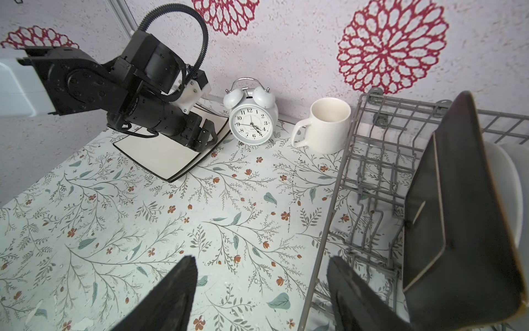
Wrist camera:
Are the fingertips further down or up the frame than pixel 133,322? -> up
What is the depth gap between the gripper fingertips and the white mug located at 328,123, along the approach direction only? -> 11.6 in
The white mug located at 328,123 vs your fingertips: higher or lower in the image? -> higher
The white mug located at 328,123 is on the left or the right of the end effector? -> right
